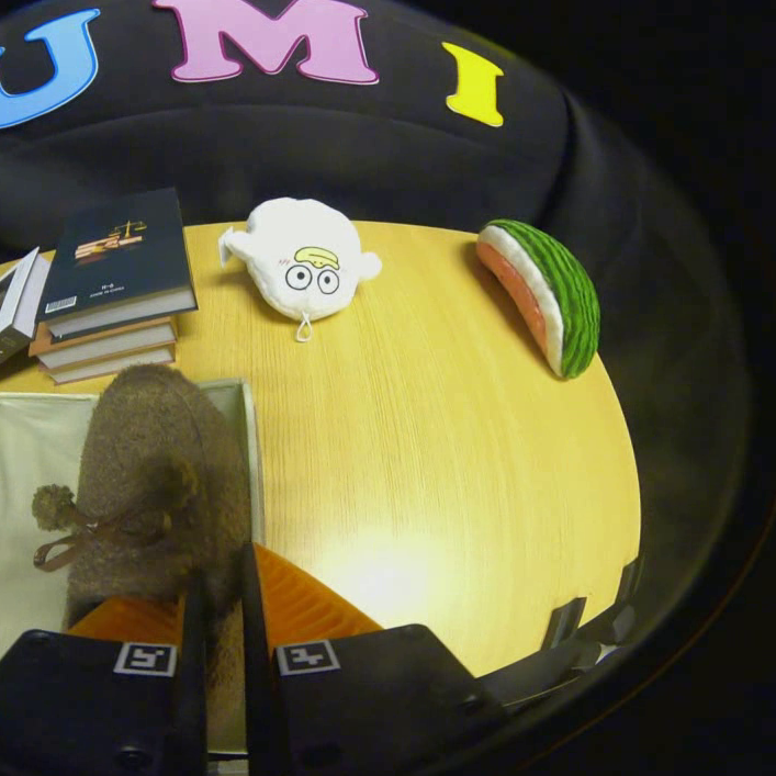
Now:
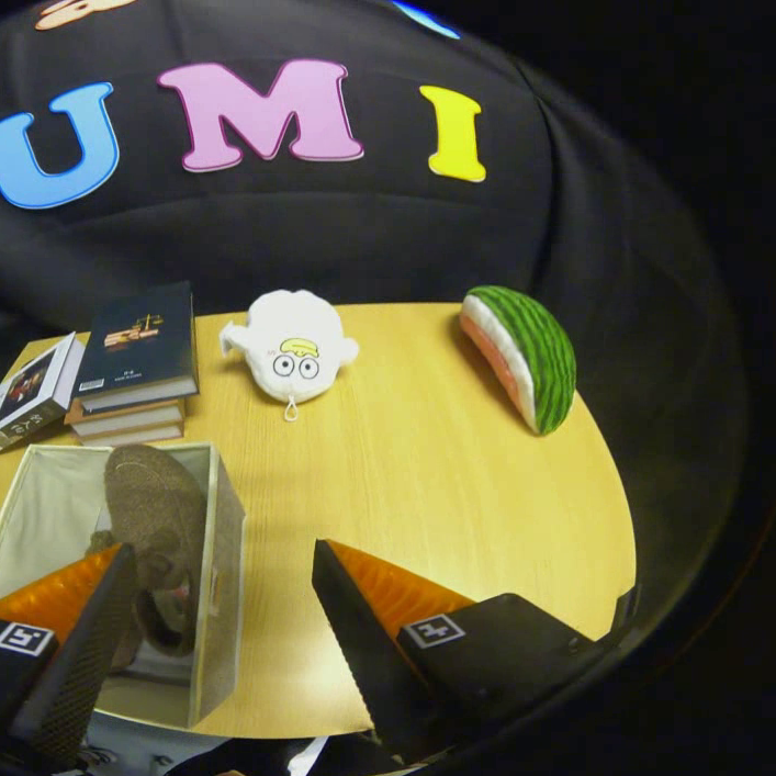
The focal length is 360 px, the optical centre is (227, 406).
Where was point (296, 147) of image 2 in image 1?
[305, 66]
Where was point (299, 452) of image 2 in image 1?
[315, 381]
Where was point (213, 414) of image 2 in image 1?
[211, 333]
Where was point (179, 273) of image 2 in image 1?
[163, 181]
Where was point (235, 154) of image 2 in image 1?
[234, 67]
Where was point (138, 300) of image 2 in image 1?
[116, 206]
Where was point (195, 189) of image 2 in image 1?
[185, 99]
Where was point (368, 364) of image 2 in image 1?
[386, 284]
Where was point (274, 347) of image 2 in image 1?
[287, 256]
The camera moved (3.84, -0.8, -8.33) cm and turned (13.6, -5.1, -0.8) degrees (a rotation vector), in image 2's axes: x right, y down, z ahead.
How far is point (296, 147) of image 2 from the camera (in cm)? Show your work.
In image 1: (305, 66)
Lens distortion: too large to triangulate
Estimated depth: about 49.9 cm
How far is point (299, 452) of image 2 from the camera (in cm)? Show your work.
In image 1: (315, 381)
Lens distortion: too large to triangulate
Estimated depth: about 46.0 cm
